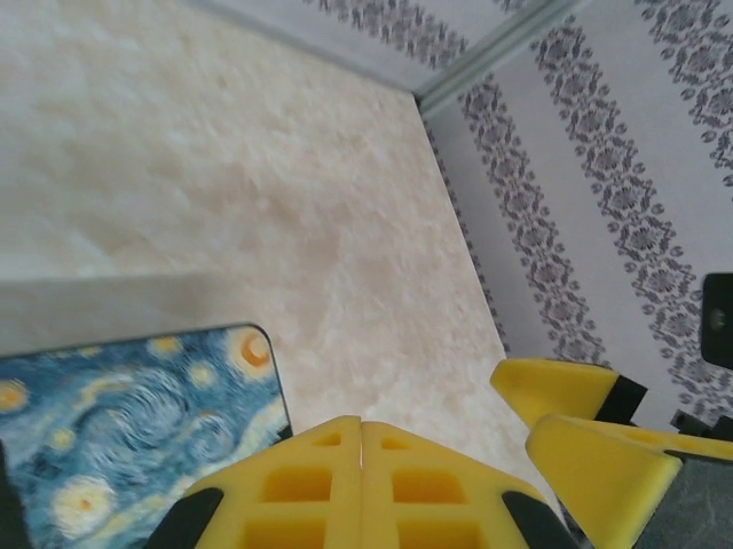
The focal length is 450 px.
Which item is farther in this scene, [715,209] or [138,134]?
[715,209]

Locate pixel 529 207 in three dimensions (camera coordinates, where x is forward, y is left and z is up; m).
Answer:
(0.694, -0.264, 0.110)

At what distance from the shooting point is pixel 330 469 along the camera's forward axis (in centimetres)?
7.1

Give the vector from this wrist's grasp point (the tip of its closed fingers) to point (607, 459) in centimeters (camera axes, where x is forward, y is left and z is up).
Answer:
(3.2, -6.9, -1.7)

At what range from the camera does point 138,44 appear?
1.254 feet

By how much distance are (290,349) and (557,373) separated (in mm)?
221

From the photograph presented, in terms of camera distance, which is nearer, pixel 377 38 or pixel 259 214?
pixel 259 214

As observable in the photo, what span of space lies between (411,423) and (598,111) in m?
0.50

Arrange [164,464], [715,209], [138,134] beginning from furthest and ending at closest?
[715,209] → [138,134] → [164,464]

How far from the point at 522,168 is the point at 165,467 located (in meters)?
0.65

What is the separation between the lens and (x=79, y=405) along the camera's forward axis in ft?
0.65

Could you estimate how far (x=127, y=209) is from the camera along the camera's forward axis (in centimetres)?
32.5

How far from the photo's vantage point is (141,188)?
0.34 meters

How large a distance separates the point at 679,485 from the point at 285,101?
1.585 ft

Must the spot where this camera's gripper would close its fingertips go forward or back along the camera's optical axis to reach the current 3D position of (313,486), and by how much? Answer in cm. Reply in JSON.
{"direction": "back", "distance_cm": 2.1}

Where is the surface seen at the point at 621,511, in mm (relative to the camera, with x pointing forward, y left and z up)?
(119, -70, -62)

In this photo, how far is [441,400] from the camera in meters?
0.51

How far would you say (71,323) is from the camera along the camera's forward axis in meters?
0.28

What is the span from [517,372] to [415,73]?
624mm

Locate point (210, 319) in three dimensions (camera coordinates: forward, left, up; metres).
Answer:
(0.341, 0.113, -0.031)

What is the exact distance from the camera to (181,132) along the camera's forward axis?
1.255 ft

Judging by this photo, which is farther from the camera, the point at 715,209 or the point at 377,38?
the point at 377,38

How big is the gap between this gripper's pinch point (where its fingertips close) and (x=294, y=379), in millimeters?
293

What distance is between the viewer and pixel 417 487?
0.238ft

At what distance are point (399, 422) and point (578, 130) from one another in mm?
489

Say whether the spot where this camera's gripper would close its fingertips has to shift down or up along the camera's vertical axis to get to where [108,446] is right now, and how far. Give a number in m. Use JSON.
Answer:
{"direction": "down", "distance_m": 0.042}

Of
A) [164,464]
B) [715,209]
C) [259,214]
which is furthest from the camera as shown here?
[715,209]
